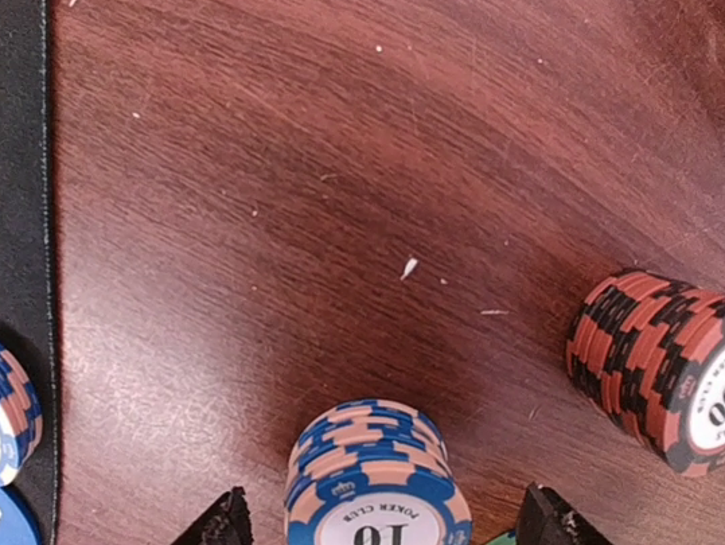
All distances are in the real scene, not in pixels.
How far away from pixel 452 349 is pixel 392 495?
39 mm

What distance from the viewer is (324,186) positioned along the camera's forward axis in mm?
97

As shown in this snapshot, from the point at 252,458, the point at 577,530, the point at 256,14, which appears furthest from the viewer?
the point at 252,458

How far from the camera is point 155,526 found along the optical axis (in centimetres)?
11.2

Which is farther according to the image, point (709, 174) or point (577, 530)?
point (709, 174)

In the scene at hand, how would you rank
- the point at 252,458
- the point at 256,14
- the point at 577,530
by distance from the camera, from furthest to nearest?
the point at 252,458 → the point at 256,14 → the point at 577,530

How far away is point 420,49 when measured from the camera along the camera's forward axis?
0.09 meters

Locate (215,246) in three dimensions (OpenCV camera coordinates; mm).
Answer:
(-33, -6, 98)

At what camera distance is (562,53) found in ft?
0.31

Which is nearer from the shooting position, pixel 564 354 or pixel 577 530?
pixel 577 530

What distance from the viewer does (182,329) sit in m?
0.10

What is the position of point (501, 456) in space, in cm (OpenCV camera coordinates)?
(3.8, 5.1, 11.4)

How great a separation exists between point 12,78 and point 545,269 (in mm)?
142

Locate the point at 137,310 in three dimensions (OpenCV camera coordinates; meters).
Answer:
(-0.053, 0.009, 0.099)

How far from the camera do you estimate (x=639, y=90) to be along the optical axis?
97 mm

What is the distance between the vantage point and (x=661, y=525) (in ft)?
0.42

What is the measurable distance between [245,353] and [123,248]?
3.8 cm

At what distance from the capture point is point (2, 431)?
0.09 meters

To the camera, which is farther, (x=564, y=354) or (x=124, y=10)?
(x=564, y=354)

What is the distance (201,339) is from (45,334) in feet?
0.14

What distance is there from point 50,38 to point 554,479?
18.2 cm

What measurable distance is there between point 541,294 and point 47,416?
5.30 inches

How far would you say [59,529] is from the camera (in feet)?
0.36
